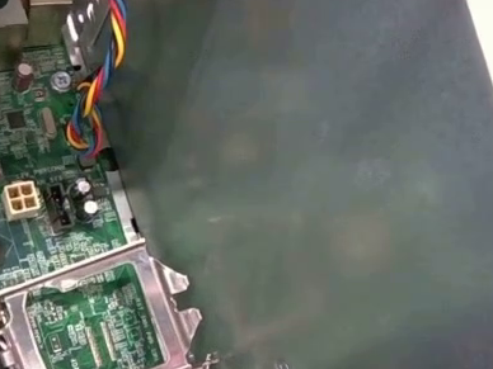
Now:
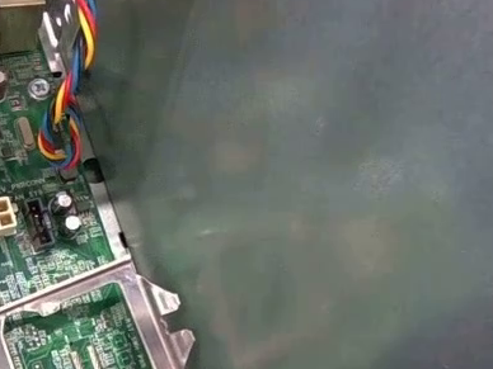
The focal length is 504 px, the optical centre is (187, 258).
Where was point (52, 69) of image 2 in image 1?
[73, 62]
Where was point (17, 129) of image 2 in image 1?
[40, 119]
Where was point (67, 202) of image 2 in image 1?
[86, 188]
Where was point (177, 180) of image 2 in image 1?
[191, 171]
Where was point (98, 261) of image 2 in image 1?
[112, 244]
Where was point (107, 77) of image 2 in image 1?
[127, 74]
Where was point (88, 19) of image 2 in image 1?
[119, 22]
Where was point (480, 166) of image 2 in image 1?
[455, 168]
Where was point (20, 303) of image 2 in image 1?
[42, 280]
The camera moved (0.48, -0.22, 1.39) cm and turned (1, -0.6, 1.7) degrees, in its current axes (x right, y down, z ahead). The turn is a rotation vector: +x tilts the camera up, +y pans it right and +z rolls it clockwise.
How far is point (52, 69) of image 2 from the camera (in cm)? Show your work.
In image 1: (73, 62)
Lens distortion: small
Without the rotation = (73, 62) rotated by (-1, 0.6, -1.7) degrees = (74, 76)
Parallax in x = 74 - 52 = 22 px
Pixels from centre = 74 - 187 = -113 px
Depth = (focal length * move right - pixels from centre * move ahead) / parallax = (504 * 0.48 - (-113) * 1.39) / 22 = (241.92 - (-157.07)) / 22 = 398.99 / 22 = 18.1 cm
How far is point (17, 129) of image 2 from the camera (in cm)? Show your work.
In image 1: (40, 119)
Lens distortion: small
Without the rotation = (40, 119) rotated by (-1, 0.6, -1.7) degrees = (42, 133)
Parallax in x = 42 - 17 = 25 px
Pixels from centre = 42 - 187 = -145 px
Depth = (focal length * move right - pixels from centre * move ahead) / parallax = (504 * 0.48 - (-145) * 1.39) / 25 = (241.92 - (-201.55)) / 25 = 443.47 / 25 = 17.7 cm
